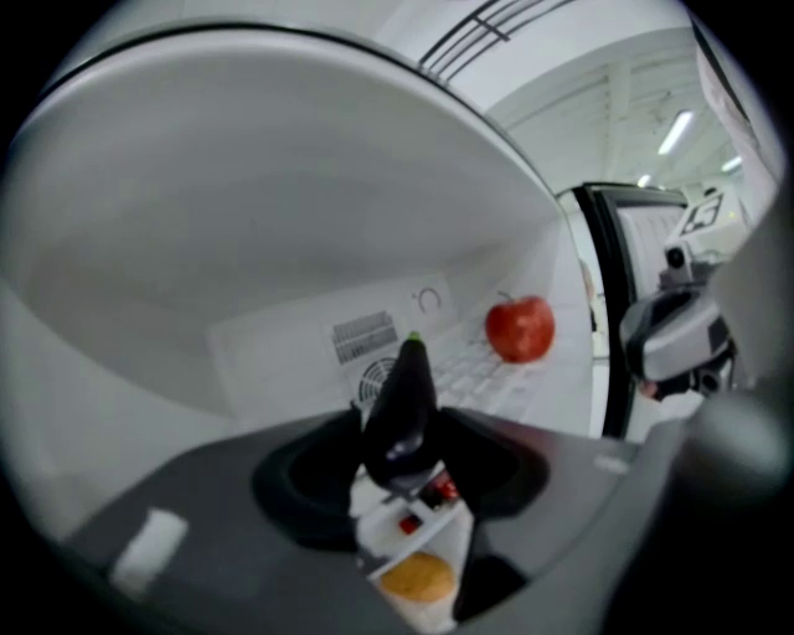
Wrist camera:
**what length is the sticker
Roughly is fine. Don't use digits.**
eight centimetres

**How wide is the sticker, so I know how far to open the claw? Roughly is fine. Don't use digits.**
five centimetres

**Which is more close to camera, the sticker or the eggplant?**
the eggplant

